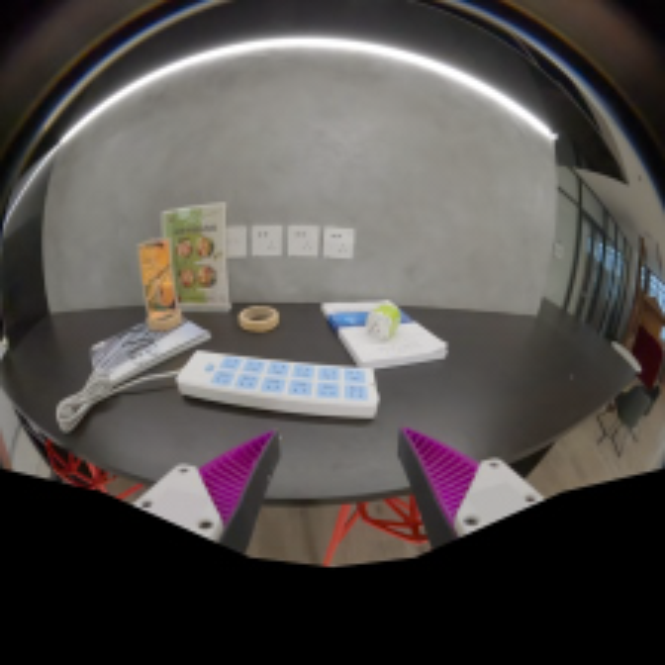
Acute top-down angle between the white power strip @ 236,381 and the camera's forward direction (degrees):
90
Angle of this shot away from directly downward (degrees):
63
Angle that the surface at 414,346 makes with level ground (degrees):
1
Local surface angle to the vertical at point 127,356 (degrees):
89
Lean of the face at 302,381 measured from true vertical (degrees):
89
